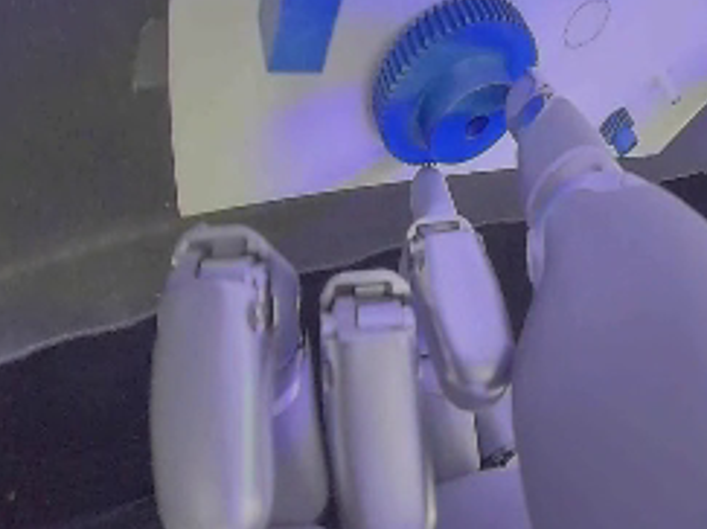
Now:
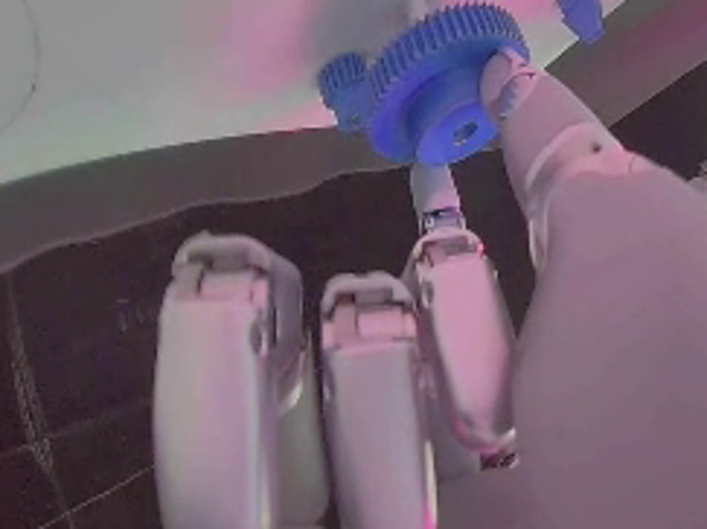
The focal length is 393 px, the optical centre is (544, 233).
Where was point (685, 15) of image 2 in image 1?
out of view
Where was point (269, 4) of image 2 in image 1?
[606, 76]
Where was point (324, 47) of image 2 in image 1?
[613, 104]
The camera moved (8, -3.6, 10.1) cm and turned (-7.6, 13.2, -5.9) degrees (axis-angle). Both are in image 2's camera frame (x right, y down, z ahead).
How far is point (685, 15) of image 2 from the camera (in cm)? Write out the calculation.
Same point in image 1: out of view, so can't triangulate
Depth ≈ 33.2 cm
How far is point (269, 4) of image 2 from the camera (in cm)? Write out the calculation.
Same point in image 1: (606, 76)
Lens distortion: too large to triangulate
Depth ≈ 9.6 cm
